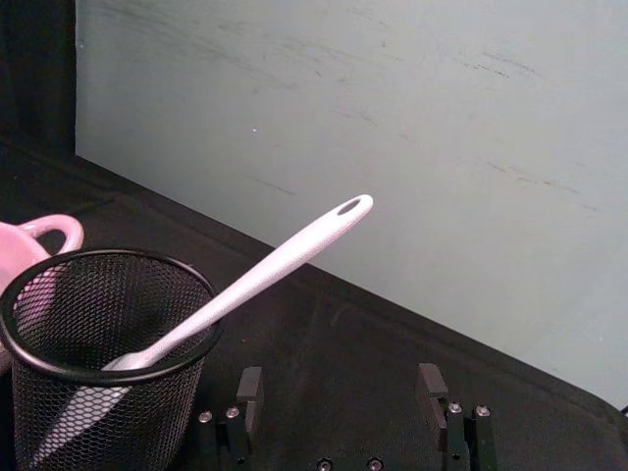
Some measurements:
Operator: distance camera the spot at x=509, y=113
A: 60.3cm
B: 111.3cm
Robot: A: 60.3cm
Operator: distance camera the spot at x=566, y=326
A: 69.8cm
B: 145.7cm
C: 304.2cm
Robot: A: 69.8cm
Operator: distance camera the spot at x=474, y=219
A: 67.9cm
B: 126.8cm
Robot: A: 67.9cm
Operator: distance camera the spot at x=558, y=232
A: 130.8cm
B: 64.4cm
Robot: B: 64.4cm
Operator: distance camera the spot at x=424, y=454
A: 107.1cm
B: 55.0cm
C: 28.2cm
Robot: C: 28.2cm
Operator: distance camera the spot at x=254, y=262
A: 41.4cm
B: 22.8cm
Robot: A: 41.4cm
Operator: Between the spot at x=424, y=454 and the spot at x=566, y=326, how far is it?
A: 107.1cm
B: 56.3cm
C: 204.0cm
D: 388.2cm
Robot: B: 56.3cm
